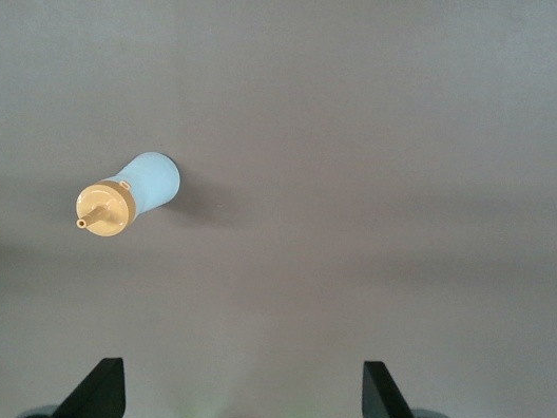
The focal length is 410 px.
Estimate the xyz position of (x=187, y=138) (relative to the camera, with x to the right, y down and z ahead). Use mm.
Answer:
(-119, -91, 532)

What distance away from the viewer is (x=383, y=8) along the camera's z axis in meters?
0.48

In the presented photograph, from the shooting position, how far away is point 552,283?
1.861 ft

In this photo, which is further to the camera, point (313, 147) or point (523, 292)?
point (523, 292)

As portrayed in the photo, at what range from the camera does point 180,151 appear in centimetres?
53.8

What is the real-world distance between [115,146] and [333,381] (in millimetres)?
472

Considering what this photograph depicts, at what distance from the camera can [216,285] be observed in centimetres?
59.0

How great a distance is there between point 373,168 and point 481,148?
0.448ft

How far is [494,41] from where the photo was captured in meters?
0.49

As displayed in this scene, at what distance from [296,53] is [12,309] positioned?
0.57 meters

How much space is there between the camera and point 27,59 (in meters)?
0.51

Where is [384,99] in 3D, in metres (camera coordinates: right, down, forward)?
(0.131, -0.135, 0.509)

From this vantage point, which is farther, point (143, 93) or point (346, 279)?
point (346, 279)

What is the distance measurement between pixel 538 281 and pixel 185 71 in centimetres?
55.4

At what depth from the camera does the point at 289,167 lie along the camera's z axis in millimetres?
537

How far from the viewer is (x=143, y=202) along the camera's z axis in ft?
1.43

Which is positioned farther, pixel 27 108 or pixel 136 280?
pixel 136 280
